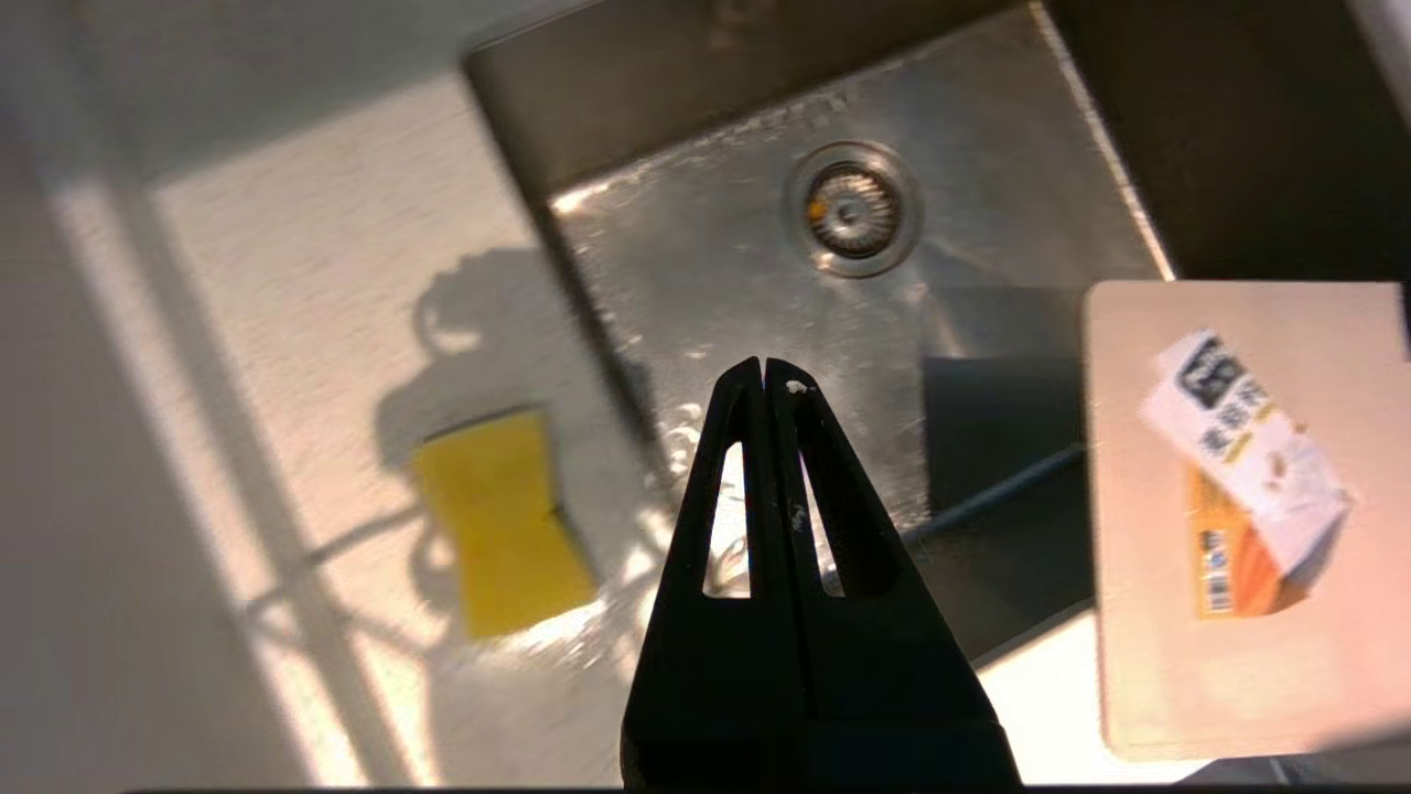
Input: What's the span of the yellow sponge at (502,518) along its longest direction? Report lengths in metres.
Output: Probably 0.095 m.
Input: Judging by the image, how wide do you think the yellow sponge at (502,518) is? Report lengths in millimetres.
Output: About 51 mm.
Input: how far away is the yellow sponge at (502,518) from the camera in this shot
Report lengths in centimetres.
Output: Estimated at 32.2 cm.
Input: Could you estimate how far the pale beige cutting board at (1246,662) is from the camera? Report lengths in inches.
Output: Its depth is about 14.4 in.
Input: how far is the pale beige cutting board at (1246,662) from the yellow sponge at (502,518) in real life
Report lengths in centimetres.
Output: ~38.1 cm
